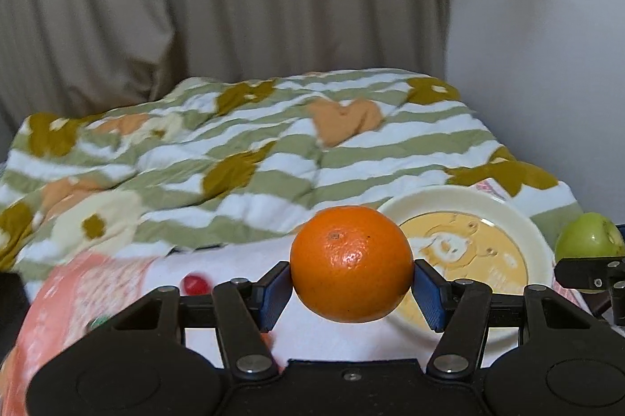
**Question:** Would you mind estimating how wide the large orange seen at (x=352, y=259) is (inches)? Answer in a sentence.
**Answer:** The span of the large orange seen at (x=352, y=259) from edge to edge is 2.0 inches.

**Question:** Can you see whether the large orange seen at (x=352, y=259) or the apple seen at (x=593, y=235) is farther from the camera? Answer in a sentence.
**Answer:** Of the large orange seen at (x=352, y=259) and the apple seen at (x=593, y=235), the one with the larger depth is the apple.

